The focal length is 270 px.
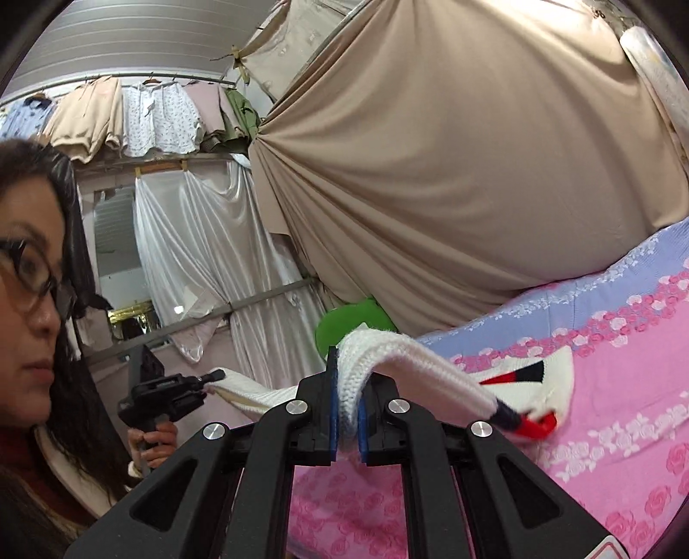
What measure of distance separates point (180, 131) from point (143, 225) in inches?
19.00

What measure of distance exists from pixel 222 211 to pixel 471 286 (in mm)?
947

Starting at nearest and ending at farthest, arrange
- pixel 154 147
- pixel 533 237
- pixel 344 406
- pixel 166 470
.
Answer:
pixel 166 470 < pixel 344 406 < pixel 533 237 < pixel 154 147

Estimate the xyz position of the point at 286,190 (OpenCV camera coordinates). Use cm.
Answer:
(-24.0, -41.3, 102.6)

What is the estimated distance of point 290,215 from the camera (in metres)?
1.065

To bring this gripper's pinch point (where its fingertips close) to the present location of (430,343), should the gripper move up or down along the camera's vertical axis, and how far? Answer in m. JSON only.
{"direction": "down", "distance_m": 0.113}

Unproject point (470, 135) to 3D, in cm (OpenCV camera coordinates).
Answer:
(29.9, -37.1, 50.8)

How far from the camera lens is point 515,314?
21.81 inches

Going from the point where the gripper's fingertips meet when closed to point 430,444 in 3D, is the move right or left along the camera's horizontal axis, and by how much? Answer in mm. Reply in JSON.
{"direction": "right", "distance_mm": 22}

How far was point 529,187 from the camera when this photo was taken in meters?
0.475

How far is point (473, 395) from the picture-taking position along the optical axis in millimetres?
125

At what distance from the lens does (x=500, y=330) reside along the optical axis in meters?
0.547

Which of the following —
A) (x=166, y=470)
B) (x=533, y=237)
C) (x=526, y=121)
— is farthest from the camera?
(x=533, y=237)

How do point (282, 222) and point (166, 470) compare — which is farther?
point (282, 222)

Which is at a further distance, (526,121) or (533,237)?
(533,237)

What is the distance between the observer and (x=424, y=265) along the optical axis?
816 millimetres

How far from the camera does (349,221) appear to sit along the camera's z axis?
35.74 inches

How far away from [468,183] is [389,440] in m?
0.651

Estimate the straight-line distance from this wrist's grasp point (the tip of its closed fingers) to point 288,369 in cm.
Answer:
89.0

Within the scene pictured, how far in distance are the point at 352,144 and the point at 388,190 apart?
18.6cm

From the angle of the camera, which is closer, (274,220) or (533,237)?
(533,237)

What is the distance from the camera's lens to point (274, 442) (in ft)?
0.204

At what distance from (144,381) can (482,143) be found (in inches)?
31.48

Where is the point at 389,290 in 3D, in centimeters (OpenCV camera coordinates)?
(15.6, -0.2, 94.0)

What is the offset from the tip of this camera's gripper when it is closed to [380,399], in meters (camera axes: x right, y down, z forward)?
(0.011, 0.001, -0.042)

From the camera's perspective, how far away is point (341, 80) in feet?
2.112

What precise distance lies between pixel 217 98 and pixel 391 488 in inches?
63.51
